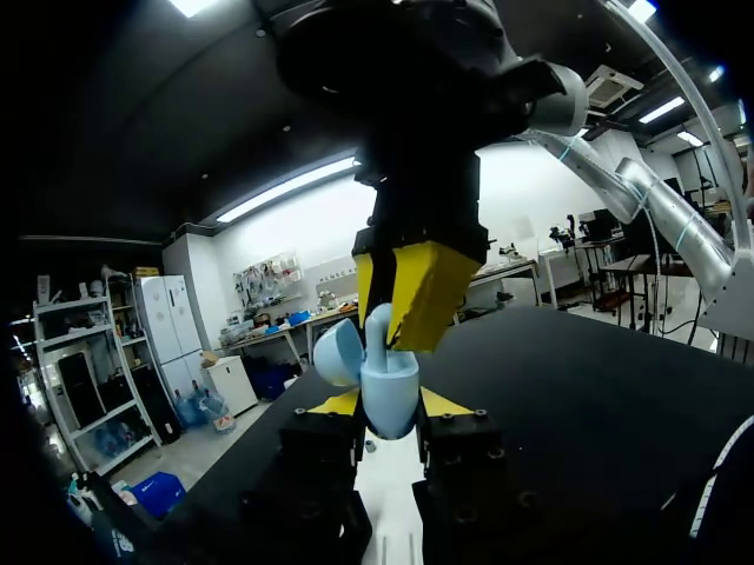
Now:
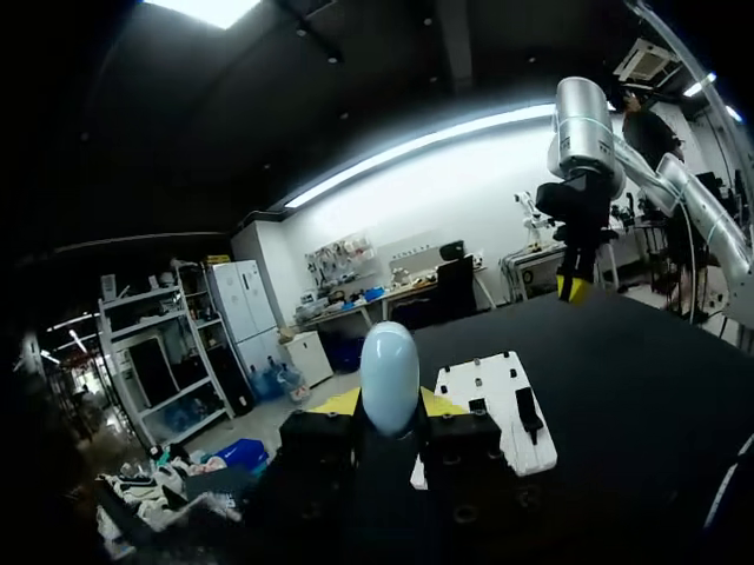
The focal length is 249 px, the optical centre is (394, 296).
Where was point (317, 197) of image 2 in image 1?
[250, 212]
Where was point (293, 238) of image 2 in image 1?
[223, 255]
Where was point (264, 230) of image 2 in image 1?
[194, 244]
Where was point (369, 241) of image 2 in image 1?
[297, 263]
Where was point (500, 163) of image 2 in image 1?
hidden
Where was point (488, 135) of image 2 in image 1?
hidden
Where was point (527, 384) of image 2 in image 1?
hidden
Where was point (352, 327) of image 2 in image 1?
[276, 353]
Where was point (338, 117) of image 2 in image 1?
[281, 129]
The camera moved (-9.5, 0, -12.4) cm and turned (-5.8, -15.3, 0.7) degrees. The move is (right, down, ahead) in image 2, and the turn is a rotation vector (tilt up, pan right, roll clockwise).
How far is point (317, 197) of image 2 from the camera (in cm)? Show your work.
In image 1: (250, 212)
Lens distortion: too large to triangulate
Estimated depth ≈ 370.5 cm
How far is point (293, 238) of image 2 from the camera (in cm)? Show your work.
In image 1: (223, 255)
Lens distortion: too large to triangulate
Estimated depth ≈ 393.1 cm
